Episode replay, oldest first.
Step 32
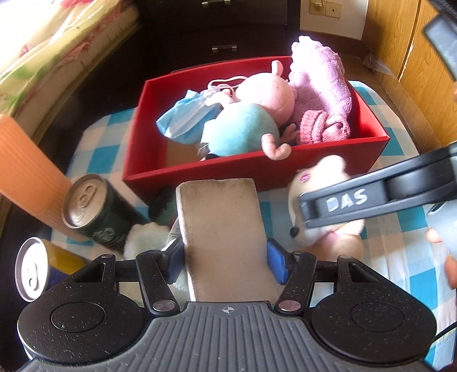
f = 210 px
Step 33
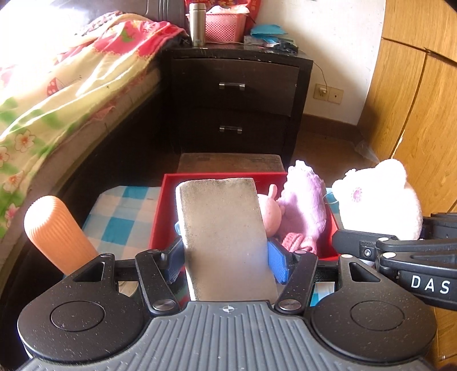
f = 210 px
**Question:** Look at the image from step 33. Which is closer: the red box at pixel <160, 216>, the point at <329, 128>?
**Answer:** The red box at pixel <160, 216>, by the look of it.

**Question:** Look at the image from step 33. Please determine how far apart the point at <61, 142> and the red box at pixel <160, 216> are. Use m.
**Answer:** The distance is about 0.252 meters.

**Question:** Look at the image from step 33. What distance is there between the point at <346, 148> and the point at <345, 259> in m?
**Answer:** About 1.181 meters apart.

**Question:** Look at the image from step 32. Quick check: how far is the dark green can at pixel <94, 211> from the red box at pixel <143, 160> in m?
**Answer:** Estimated: 0.094 meters.

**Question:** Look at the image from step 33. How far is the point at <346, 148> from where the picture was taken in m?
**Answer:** Roughly 1.054 meters.

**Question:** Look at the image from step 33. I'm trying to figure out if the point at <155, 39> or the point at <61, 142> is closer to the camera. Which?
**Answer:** The point at <61, 142> is closer.

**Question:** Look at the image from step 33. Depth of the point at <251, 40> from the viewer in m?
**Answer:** 0.709 meters from the camera.

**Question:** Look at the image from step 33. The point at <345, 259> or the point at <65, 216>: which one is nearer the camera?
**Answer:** the point at <345, 259>

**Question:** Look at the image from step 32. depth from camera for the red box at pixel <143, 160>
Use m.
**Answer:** Approximately 0.221 meters.

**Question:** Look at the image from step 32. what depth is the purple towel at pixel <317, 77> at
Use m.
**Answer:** The depth is 0.219 meters.

